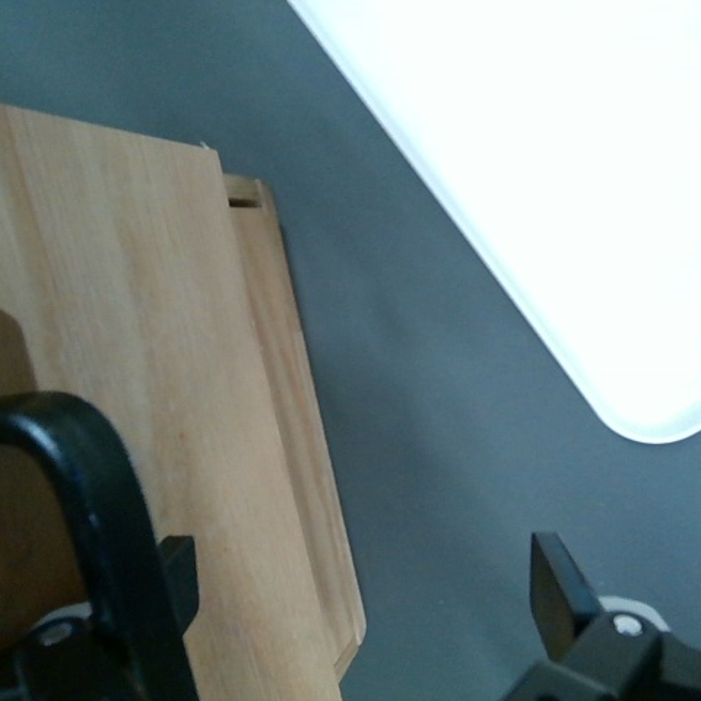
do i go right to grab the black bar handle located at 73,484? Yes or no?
no
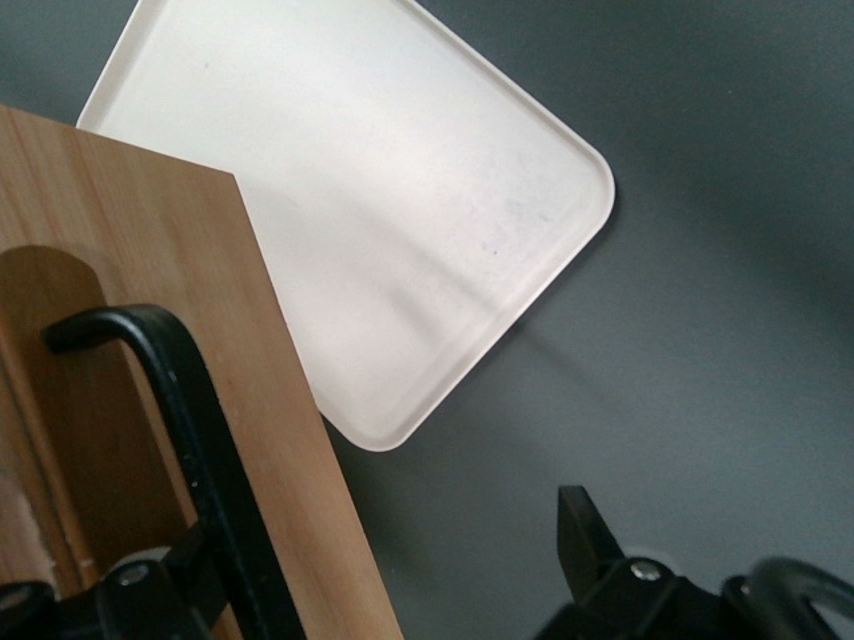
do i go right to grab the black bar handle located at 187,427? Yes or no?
no
